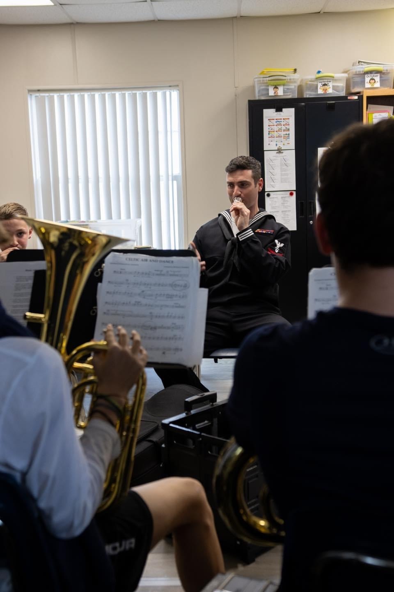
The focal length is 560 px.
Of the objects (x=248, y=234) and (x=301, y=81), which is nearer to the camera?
(x=248, y=234)

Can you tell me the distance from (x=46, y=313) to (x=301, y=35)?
430 cm

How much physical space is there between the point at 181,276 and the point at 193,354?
0.21m

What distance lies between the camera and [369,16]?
4676mm

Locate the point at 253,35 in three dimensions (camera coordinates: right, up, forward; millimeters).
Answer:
(481, 2212, 4730)

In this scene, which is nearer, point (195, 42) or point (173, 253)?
point (173, 253)

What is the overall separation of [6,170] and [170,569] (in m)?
4.15

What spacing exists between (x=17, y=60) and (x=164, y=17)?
4.42 feet

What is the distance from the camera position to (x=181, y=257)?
1.48 m

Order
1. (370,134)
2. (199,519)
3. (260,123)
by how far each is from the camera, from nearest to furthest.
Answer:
1. (370,134)
2. (199,519)
3. (260,123)

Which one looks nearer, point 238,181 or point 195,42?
point 238,181

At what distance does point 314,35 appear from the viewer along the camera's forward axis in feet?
15.4

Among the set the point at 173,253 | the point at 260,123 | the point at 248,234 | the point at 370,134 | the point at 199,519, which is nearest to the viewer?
the point at 370,134

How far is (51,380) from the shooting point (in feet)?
2.61

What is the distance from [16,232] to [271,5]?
112 inches

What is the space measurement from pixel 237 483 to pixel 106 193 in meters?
4.24

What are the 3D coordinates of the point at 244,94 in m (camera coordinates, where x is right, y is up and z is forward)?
(0.41, 1.74, 4.80)

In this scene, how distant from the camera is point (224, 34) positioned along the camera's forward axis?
474 centimetres

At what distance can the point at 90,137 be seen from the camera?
498cm

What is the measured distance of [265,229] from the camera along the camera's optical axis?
326 centimetres

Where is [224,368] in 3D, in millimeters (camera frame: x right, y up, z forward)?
(207, -554, 4219)

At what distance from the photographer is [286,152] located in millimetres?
4516

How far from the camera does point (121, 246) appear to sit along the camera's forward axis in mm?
3061
